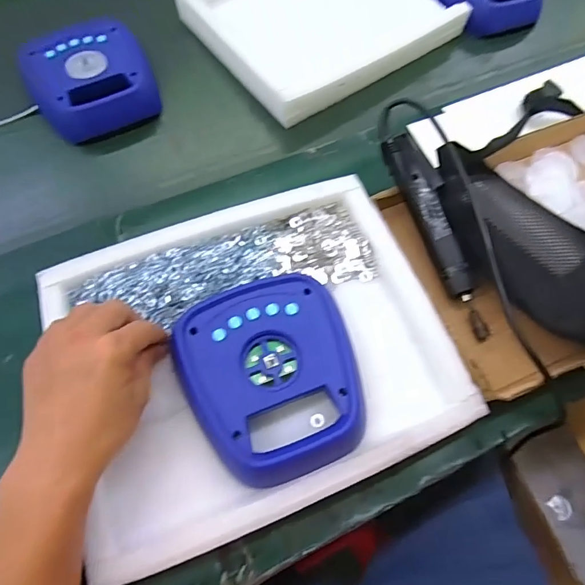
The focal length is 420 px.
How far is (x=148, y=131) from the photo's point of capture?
56.6 centimetres

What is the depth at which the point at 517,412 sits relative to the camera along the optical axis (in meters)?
0.403

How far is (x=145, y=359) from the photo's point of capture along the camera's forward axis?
361 mm

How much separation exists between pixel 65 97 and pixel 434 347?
0.532 m

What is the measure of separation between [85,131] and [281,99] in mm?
257

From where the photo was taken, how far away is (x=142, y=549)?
333 mm

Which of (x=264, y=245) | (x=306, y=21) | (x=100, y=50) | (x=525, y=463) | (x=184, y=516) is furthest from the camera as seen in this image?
(x=525, y=463)

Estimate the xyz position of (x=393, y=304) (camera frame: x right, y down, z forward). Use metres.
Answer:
(0.105, 0.012, 0.433)

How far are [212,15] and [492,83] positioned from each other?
421 mm

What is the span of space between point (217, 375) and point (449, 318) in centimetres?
25.4

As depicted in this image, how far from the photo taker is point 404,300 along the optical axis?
42.7 centimetres

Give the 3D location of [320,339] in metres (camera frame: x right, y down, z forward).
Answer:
(0.026, 0.043, 0.382)

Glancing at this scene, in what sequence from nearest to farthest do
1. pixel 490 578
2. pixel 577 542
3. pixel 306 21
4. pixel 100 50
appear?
pixel 490 578
pixel 100 50
pixel 306 21
pixel 577 542

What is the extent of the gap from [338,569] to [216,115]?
2.080 ft

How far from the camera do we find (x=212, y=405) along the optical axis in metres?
0.351

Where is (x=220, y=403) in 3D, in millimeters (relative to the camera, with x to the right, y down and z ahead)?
(-61, 94, 351)

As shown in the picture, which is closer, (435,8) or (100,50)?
(100,50)

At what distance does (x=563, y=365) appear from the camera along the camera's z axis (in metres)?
0.390

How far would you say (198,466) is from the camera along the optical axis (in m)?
0.379

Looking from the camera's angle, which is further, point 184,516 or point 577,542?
point 577,542

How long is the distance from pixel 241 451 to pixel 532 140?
0.561 m

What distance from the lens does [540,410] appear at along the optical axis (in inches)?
15.81

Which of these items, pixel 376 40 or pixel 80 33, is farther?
pixel 376 40
